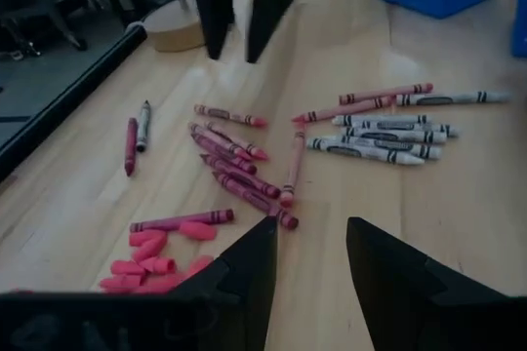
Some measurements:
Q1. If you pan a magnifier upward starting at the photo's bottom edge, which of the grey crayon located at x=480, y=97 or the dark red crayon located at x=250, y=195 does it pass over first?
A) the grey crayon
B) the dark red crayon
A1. B

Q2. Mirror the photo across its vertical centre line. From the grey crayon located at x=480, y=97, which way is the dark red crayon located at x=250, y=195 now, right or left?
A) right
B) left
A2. A

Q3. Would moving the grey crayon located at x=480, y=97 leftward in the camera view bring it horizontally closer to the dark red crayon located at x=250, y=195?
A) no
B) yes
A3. B

